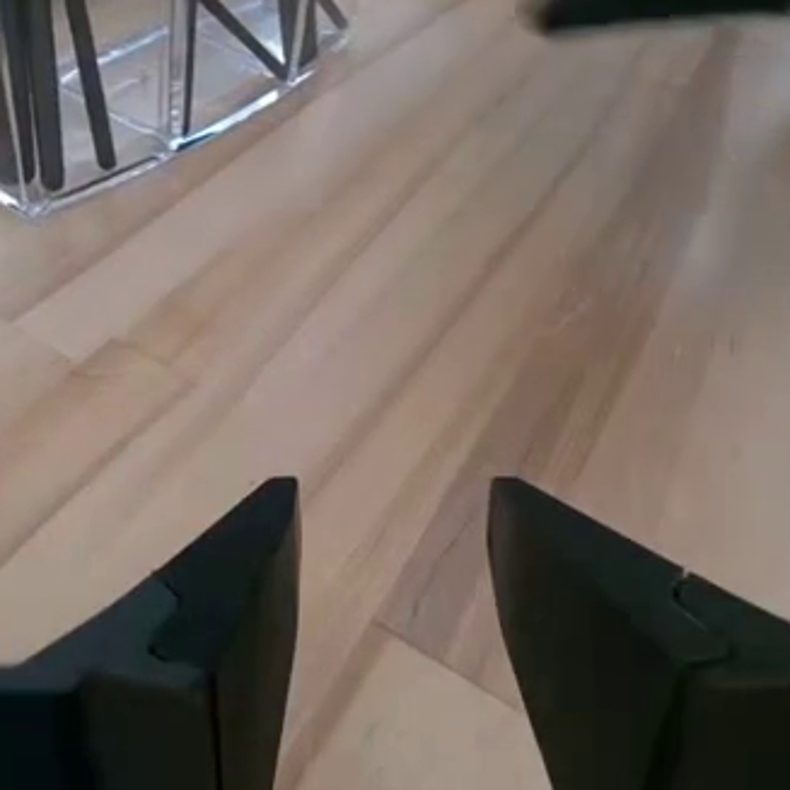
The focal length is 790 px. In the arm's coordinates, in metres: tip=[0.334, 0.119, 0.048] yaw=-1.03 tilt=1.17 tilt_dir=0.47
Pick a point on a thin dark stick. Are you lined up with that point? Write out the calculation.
Thin dark stick: at (109, 148)
Going straight down, the gripper lands at: (335, 693)
Error right in the image ≈ -0.073 m
Error up in the image ≈ 0.158 m
Image right, in the arm's axes = (cos(yaw), sin(yaw)) = (cos(-1.03), sin(-1.03)) = (0.515, -0.857)
Image up, in the arm's axes = (-sin(yaw), cos(yaw)) = (0.857, 0.515)
Move = error right × image right + error up × image up = -0.073 × (0.515, -0.857) + 0.158 × (0.857, 0.515) = (0.098, 0.144) m
Goal = tip + move = (0.334, 0.119) + (0.098, 0.144) = (0.432, 0.263) m
Distance to move = √(0.098² + 0.144²) = 0.174 m
Lined up (within 0.02 m)? 0.174 ≥ 0.02, so no
